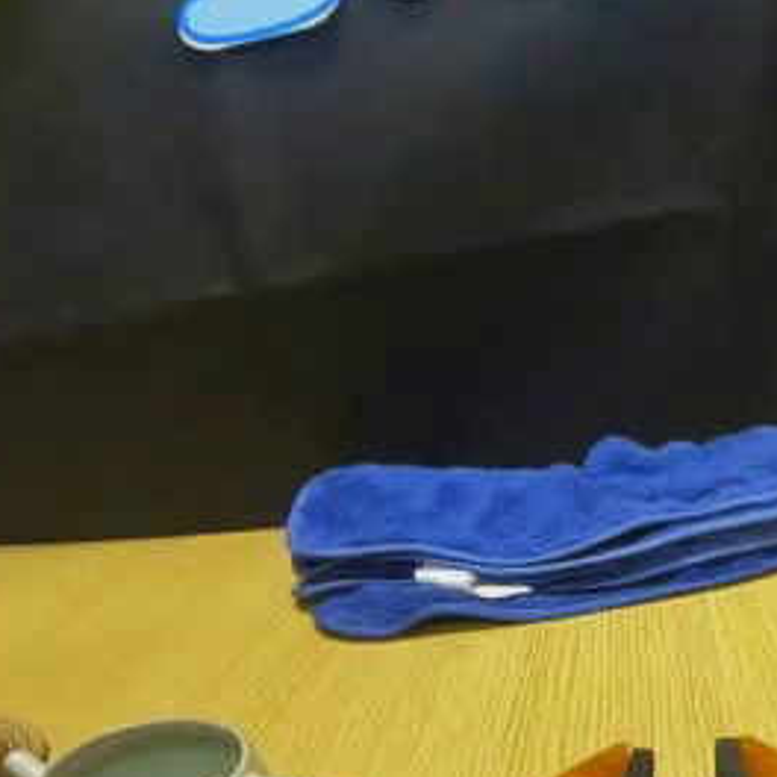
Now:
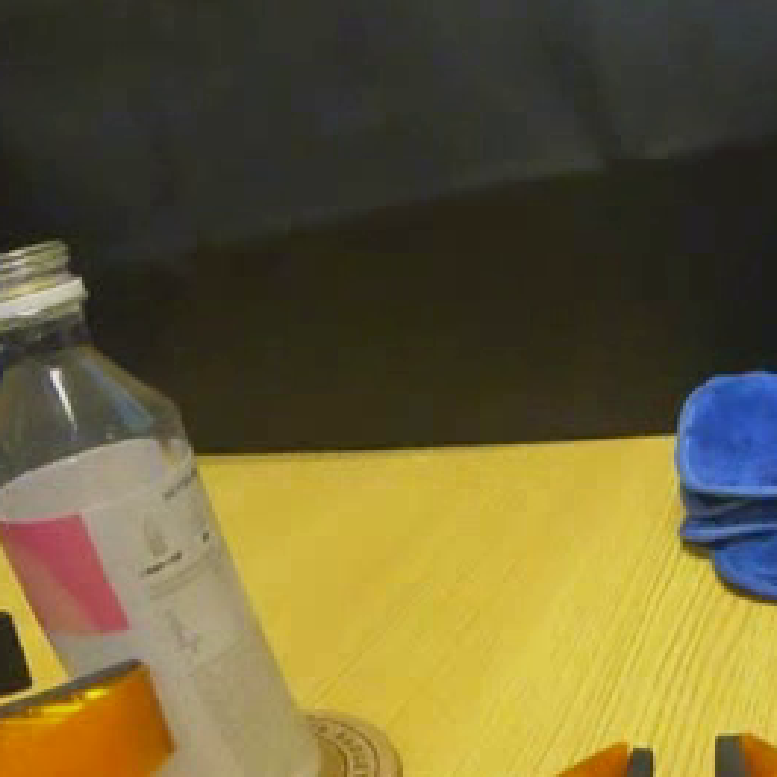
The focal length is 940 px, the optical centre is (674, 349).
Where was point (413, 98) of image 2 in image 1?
[87, 231]
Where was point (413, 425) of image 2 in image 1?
[94, 522]
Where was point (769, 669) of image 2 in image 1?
[330, 692]
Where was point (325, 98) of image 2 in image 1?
[17, 230]
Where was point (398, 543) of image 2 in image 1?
[73, 615]
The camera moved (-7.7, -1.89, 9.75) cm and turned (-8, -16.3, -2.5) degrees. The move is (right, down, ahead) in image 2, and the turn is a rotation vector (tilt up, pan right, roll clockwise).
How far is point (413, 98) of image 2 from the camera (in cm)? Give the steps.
Match in image 1: (87, 231)
Lens distortion: too large to triangulate
Depth ≈ 56.3 cm
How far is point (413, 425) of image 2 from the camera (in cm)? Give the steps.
Match in image 1: (94, 522)
Lens distortion: too large to triangulate
Depth ≈ 63.1 cm
